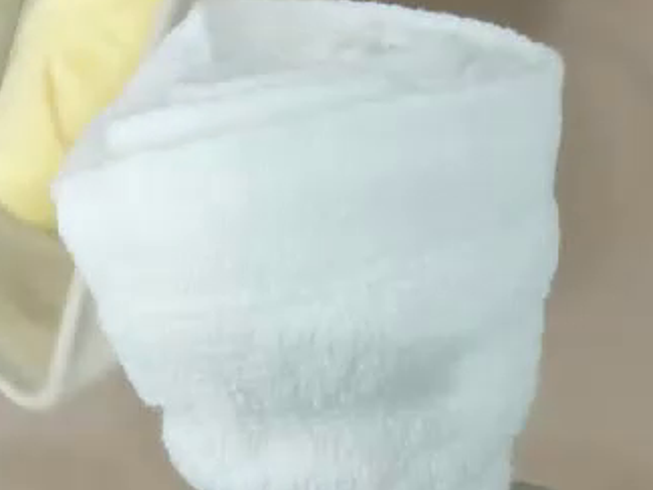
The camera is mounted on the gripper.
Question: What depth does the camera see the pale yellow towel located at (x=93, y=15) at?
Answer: Measured from the camera, the pale yellow towel located at (x=93, y=15) is 343 mm away.

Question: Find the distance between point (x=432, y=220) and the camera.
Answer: Point (x=432, y=220) is at a depth of 86 mm.

